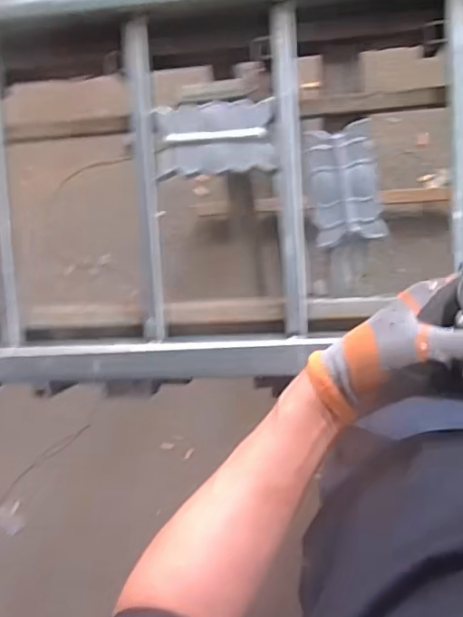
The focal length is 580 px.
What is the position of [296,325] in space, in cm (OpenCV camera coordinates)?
(7.5, 1.8, 64.3)

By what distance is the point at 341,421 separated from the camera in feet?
1.434

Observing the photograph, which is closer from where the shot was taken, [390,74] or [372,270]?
[390,74]

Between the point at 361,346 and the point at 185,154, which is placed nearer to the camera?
the point at 361,346

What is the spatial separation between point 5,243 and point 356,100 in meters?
0.447

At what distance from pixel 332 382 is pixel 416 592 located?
0.562 ft

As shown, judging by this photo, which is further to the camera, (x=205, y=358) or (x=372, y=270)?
(x=372, y=270)

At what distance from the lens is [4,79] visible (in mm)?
699

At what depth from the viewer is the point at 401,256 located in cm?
140.2

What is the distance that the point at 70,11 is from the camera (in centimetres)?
65.2

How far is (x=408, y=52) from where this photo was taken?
0.660 metres

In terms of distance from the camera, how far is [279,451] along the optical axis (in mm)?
431

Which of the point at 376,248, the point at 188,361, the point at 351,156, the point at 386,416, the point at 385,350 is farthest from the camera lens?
the point at 376,248

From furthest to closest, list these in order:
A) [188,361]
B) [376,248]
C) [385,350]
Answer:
[376,248], [188,361], [385,350]

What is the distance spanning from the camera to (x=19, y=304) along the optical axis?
72.7 centimetres

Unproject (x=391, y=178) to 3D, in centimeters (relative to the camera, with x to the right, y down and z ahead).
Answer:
(42.4, -34.3, 147.7)

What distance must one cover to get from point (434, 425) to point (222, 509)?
0.819 feet

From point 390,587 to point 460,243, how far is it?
0.414 m

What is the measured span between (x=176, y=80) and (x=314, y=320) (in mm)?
353

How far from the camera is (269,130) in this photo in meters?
0.629

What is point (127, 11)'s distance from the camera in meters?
0.637

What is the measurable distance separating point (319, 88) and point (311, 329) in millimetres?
276

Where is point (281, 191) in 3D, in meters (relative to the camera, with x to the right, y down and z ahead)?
(0.058, -0.132, 0.642)
